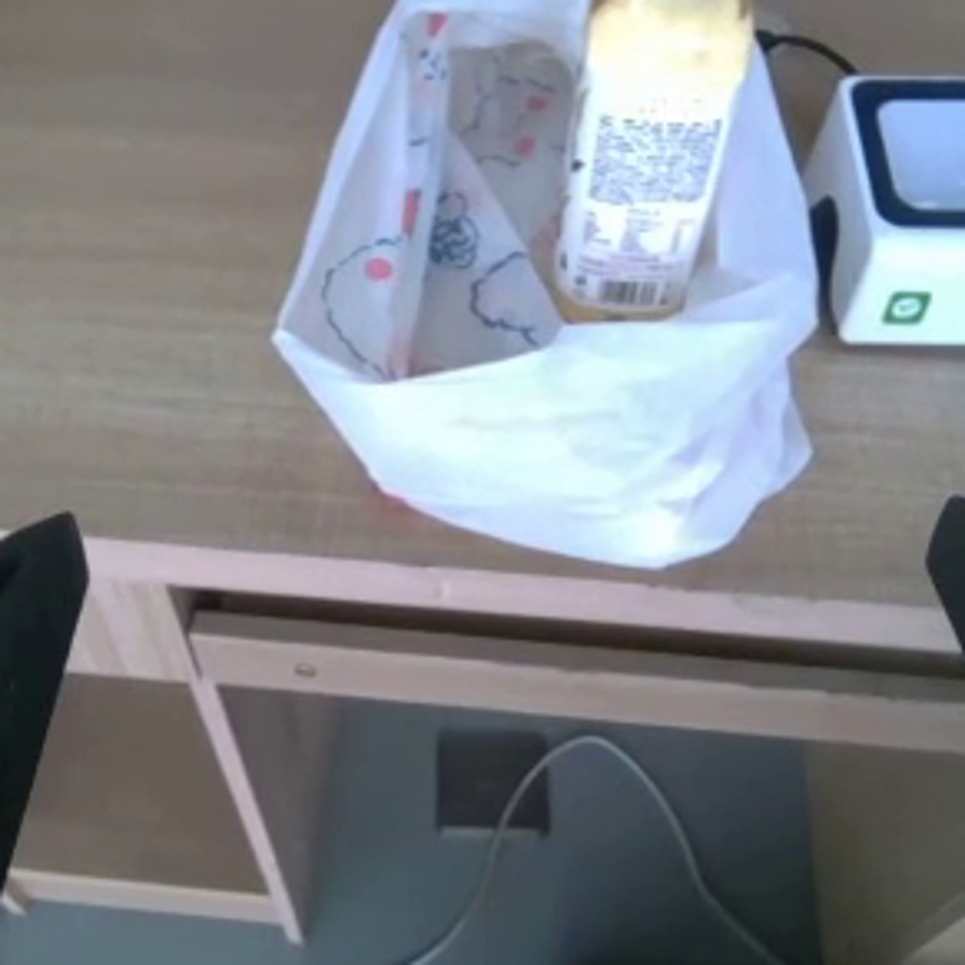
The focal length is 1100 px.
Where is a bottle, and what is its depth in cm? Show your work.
Location: (671, 28)
Edge pixels: (575, 135), (719, 157)
Apparent span = sqrt((719 - 575)^2 + (157 - 135)^2) = 146 px
True span ≈ 5.4 cm
Depth = focal length * true span / apparent span = 1100 * 5.4 / 146 = 40.7 cm
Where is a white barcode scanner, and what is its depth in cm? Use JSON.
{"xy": [950, 233], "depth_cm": 43.8}
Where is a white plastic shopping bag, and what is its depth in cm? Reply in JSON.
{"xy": [595, 442], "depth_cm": 35.9}
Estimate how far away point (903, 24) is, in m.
0.64
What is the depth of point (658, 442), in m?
0.36
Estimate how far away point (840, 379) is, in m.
0.47
